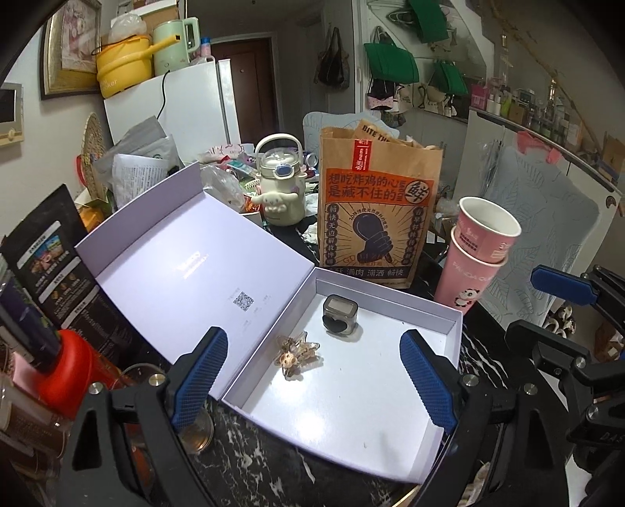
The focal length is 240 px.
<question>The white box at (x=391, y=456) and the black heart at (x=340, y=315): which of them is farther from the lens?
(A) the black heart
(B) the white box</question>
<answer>(A) the black heart</answer>
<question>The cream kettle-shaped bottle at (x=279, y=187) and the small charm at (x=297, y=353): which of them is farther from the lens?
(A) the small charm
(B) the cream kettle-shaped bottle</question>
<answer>(B) the cream kettle-shaped bottle</answer>
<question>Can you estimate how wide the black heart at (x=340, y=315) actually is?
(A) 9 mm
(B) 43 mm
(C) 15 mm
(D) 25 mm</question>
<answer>(B) 43 mm</answer>
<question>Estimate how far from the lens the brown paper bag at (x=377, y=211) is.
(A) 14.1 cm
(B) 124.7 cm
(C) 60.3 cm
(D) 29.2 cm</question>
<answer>(D) 29.2 cm</answer>
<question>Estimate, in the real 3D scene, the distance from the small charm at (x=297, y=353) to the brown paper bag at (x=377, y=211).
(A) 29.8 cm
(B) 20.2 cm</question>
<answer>(B) 20.2 cm</answer>
